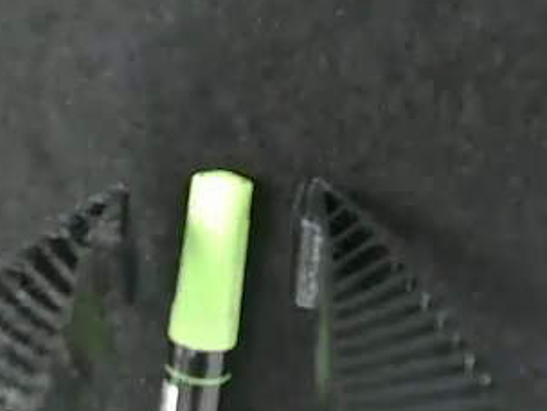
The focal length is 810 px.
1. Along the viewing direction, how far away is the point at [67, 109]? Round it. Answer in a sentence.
The distance between the lens and the point at [67, 109] is 13cm.
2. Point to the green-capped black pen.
[211, 258]
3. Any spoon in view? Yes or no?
no
